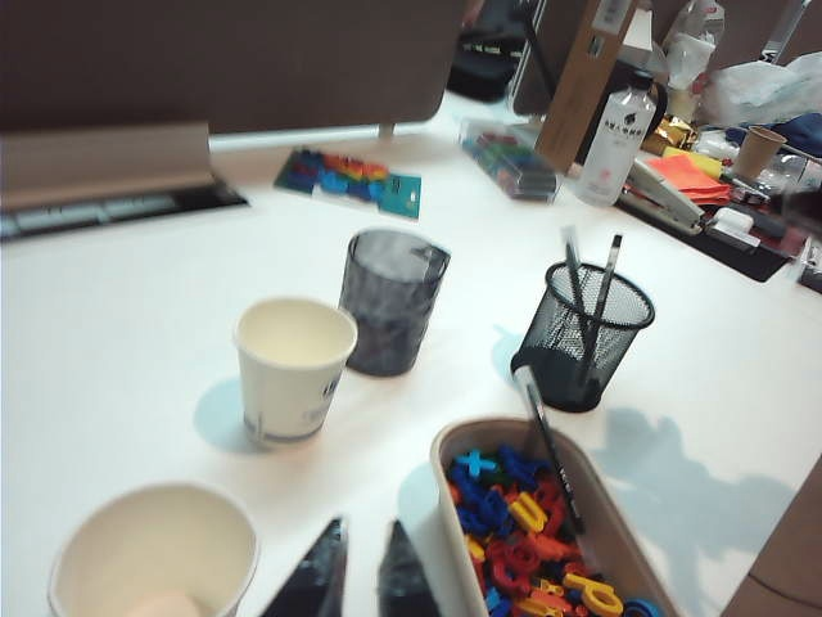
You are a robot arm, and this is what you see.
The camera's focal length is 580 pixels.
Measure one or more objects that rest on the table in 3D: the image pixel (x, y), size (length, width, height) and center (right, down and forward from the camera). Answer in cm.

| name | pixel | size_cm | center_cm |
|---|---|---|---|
| white paper cup | [293, 352] | [6.9, 6.9, 8.6] | [-8.0, 4.7, 38.6] |

